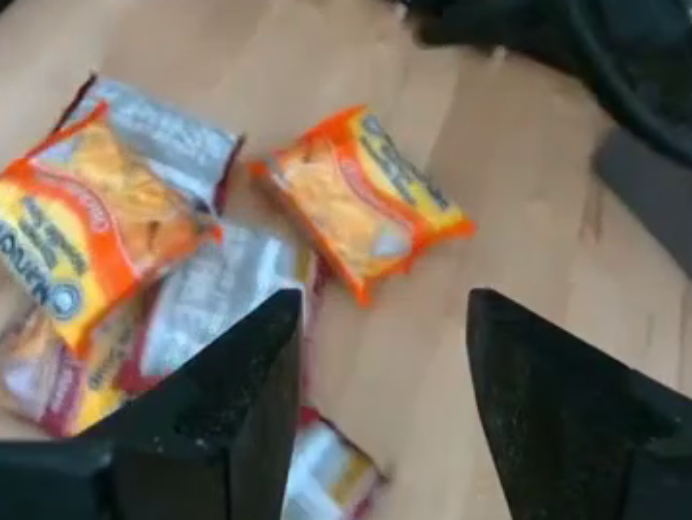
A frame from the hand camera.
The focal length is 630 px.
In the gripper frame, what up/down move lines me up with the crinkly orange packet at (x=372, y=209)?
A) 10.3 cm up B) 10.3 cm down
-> B) 10.3 cm down
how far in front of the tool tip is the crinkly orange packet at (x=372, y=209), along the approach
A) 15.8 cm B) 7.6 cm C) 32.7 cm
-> C) 32.7 cm
